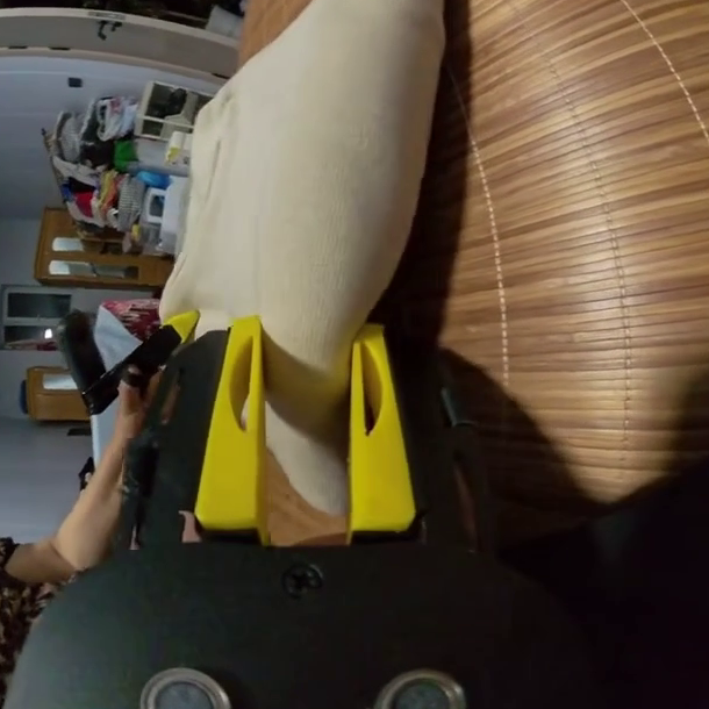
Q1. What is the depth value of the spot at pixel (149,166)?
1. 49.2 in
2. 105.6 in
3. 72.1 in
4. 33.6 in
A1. 3

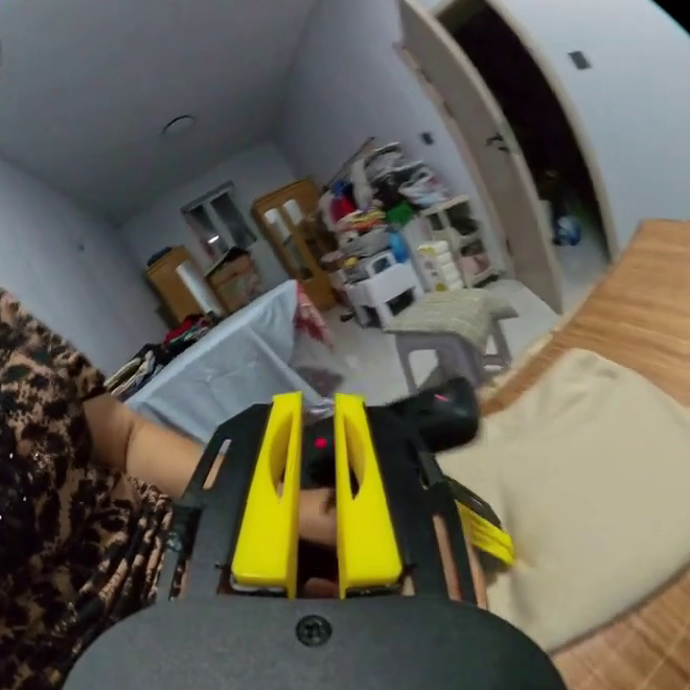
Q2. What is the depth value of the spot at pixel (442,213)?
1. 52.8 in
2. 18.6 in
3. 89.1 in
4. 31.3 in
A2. 3

